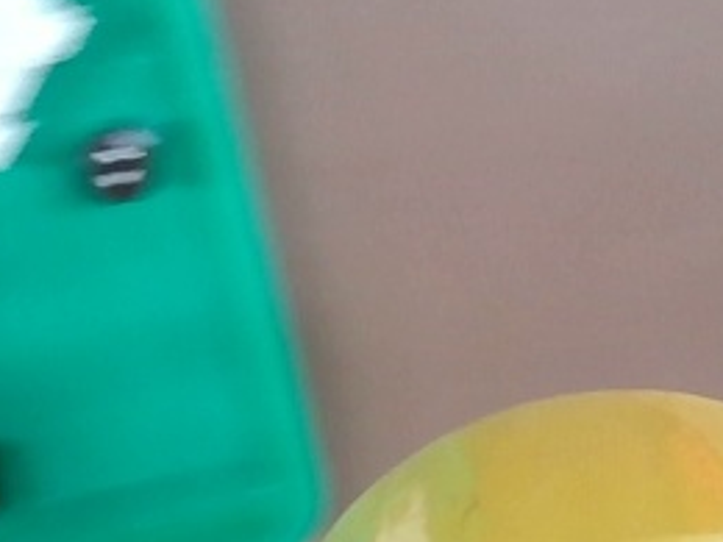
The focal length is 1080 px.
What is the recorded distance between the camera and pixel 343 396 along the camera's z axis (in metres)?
0.538

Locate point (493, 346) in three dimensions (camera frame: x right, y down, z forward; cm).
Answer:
(6.7, 3.8, 54.4)

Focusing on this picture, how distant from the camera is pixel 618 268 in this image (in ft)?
1.782

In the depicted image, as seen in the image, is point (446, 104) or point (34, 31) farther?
point (446, 104)

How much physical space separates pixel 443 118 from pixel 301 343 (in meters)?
0.126

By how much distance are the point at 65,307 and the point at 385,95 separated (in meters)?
0.177

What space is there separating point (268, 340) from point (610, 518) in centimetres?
39.2

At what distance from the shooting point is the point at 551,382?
55.3 cm

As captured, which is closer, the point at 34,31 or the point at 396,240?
the point at 34,31

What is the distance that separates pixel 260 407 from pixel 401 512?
1.300ft

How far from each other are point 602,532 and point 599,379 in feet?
1.506

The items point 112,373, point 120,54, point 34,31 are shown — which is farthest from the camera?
point 112,373

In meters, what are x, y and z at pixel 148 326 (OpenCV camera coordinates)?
(-0.101, 0.027, 0.516)

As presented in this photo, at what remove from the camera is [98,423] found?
524mm

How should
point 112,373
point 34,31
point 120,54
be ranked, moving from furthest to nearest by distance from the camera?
point 112,373 → point 120,54 → point 34,31

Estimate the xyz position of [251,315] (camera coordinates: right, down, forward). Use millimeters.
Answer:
(-50, 21, 493)

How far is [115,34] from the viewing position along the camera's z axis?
483mm

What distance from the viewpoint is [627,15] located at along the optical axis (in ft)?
1.689

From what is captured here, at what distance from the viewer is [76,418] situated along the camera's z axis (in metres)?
0.522

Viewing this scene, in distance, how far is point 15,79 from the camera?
449 mm

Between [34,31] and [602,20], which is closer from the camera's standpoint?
[34,31]

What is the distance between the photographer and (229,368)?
52.4 cm
